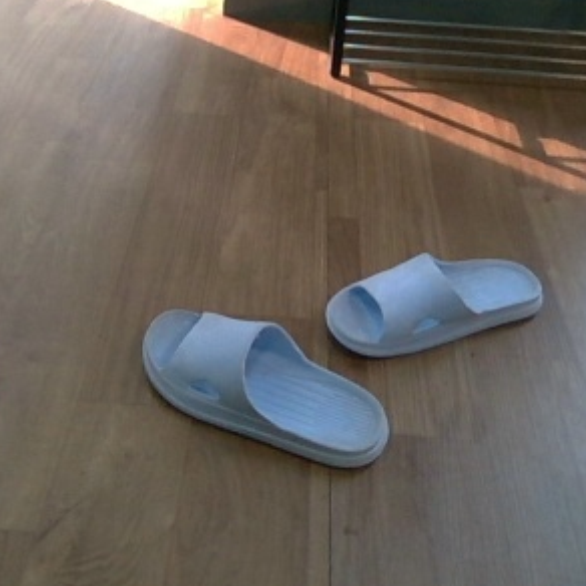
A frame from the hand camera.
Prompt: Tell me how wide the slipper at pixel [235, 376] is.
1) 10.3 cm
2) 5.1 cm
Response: 1)

